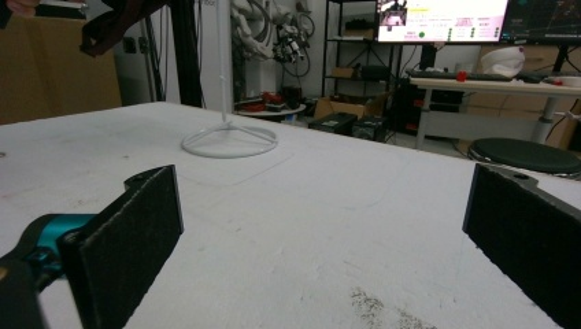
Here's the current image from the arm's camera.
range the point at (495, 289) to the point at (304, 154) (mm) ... 255
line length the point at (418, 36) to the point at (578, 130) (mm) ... 1416
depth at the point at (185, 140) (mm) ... 425
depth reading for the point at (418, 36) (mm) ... 1602
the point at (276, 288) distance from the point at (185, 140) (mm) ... 305
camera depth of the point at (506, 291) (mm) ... 176
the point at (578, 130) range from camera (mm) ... 2017
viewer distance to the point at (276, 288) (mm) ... 176
